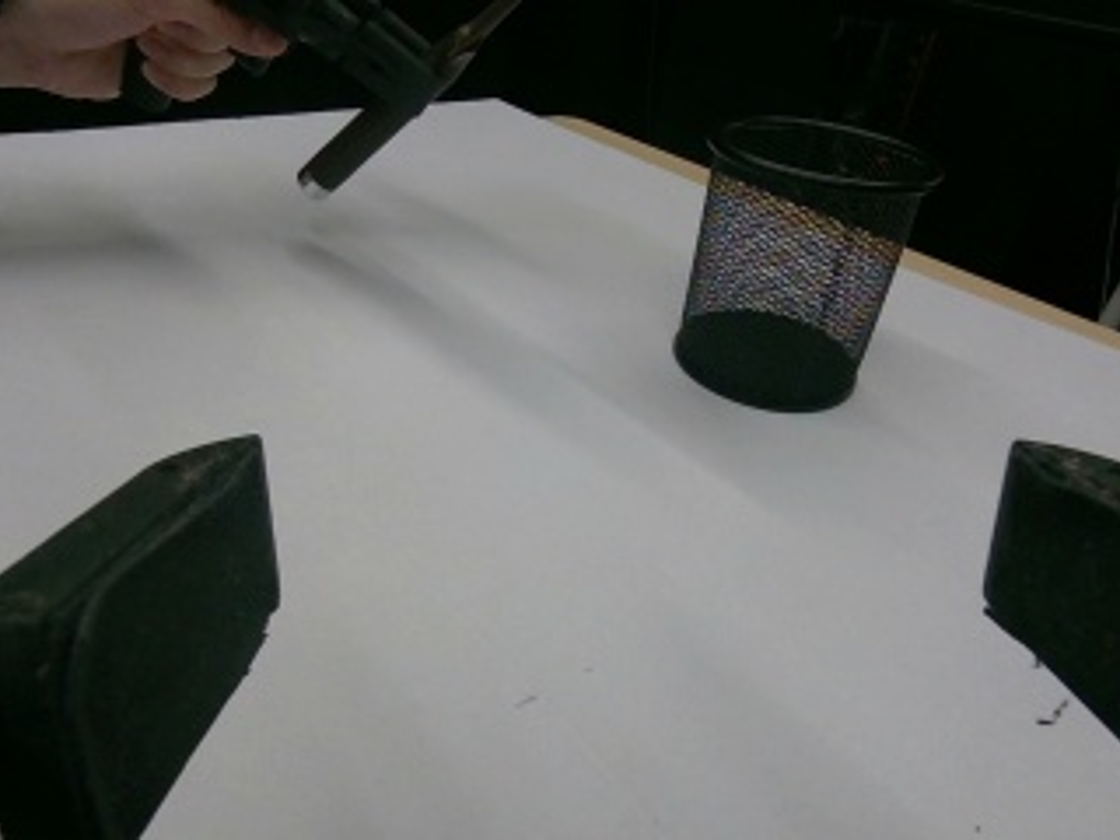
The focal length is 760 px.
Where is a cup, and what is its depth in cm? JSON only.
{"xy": [817, 187], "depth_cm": 26.7}
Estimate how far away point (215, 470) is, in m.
0.08
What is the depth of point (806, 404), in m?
0.32
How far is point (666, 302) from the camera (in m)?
0.40
